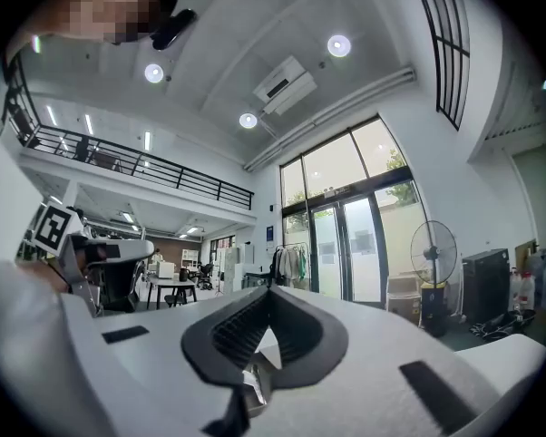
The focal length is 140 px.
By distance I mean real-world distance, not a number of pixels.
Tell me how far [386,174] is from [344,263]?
2120 millimetres

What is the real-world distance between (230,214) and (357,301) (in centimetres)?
401.8

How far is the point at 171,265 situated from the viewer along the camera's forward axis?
191.1 cm

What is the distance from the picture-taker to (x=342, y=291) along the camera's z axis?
2580mm

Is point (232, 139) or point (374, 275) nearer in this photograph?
point (374, 275)

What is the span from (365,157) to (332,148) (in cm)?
103.0

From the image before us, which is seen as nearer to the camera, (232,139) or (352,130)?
(352,130)

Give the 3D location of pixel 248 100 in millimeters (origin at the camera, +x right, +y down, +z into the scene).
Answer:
(-782, -3892, 3594)

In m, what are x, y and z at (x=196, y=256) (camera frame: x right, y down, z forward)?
(-4.414, 2.186, 7.051)

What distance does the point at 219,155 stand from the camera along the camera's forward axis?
180.81 inches

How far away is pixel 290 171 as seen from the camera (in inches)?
176.78

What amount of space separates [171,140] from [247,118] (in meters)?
2.515

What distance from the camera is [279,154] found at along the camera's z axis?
455.0 cm

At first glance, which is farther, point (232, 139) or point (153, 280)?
point (232, 139)

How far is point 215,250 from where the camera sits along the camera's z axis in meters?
6.718

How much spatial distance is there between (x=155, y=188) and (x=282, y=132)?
14.139 ft

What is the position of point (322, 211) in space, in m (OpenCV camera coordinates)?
(1.269, -0.175, 3.393)

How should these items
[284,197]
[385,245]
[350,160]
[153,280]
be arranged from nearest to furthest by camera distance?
[153,280] → [385,245] → [350,160] → [284,197]

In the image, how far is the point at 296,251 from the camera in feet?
10.963

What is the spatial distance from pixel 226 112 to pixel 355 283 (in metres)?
6.304

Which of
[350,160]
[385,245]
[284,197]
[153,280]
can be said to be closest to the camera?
[153,280]

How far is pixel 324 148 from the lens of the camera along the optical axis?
3.693 m

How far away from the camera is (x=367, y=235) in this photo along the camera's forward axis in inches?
99.16
